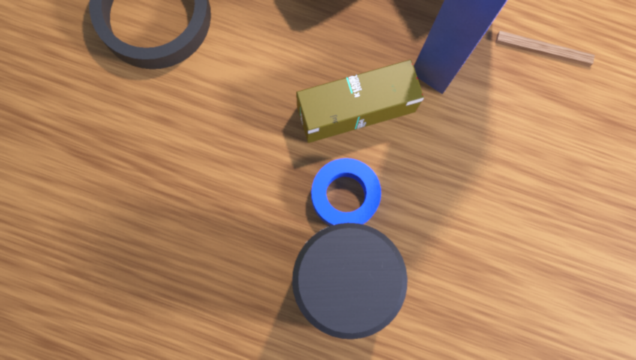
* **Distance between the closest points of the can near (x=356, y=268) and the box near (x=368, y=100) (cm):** 8.0
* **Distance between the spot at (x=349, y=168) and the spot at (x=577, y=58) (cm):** 21.7
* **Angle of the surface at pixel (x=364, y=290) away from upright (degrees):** 90
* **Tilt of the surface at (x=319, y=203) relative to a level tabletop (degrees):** 1
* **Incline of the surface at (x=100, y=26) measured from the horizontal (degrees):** 1
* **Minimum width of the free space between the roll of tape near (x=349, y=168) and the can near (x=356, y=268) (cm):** 0.6
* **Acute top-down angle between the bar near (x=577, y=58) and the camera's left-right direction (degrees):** 15
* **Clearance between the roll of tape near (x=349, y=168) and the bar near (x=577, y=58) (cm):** 15.8
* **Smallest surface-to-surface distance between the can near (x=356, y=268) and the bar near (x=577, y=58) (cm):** 20.6
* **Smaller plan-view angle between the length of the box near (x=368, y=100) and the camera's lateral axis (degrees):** 17
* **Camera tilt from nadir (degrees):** 10
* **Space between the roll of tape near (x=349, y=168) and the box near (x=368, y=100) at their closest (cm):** 2.3
